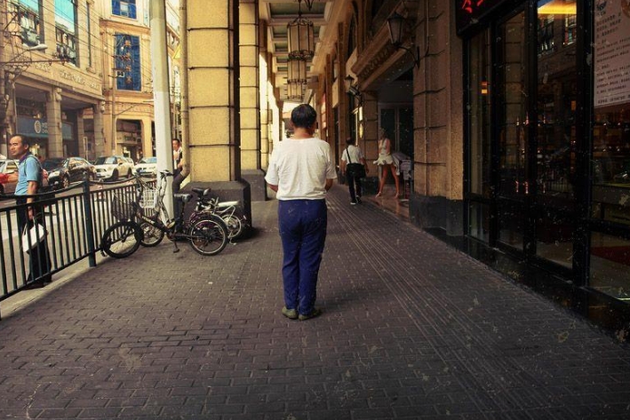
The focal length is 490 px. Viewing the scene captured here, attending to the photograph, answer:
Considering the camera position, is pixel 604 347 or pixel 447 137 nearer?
pixel 604 347

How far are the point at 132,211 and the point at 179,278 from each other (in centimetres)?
231

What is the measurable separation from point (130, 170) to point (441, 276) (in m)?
30.9

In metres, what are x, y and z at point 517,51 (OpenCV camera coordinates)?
(2.57, -2.02, 6.28)

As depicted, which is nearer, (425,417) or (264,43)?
(425,417)

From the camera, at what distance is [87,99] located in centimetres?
4404

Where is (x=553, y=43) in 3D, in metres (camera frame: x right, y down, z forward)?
(2.60, -1.82, 5.42)

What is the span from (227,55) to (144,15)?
2066 inches

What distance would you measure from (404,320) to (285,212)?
140 cm

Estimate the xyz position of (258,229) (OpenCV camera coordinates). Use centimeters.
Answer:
(-112, 38, 966)

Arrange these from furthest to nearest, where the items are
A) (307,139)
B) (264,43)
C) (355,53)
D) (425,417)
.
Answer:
(264,43), (355,53), (307,139), (425,417)

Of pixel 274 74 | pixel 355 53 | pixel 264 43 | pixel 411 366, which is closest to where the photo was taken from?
pixel 411 366

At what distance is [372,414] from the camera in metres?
2.79

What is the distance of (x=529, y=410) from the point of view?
2.81 m

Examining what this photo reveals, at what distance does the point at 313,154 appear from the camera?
4.41m

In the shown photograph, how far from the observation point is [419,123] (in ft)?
29.2

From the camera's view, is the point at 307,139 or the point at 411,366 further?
the point at 307,139

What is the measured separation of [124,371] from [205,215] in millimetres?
4138

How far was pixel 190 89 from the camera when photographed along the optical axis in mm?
8551

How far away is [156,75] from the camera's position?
917 cm

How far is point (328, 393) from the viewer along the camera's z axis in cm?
302

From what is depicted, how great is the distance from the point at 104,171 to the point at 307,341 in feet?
107

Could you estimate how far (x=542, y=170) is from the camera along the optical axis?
571cm
